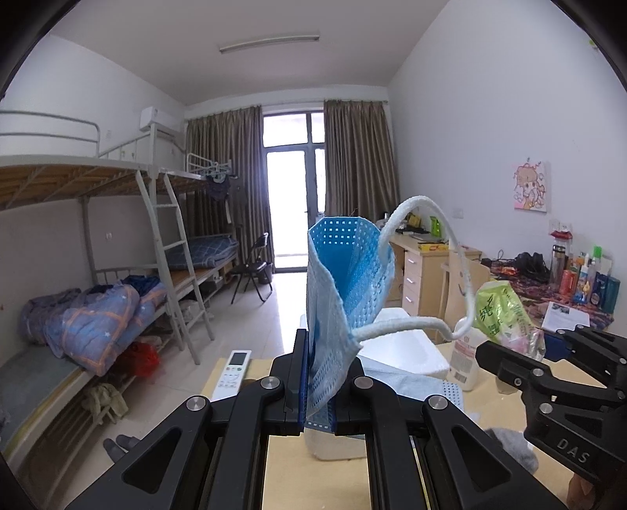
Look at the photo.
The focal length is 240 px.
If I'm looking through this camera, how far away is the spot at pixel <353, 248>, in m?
0.094 m
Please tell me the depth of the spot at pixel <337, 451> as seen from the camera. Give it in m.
0.252 m
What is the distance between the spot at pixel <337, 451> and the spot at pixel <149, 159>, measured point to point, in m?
1.942 m
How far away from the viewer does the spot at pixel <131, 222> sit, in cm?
217.9 cm
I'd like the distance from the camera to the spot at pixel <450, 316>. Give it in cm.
112.5 cm
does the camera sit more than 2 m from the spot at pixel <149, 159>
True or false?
False
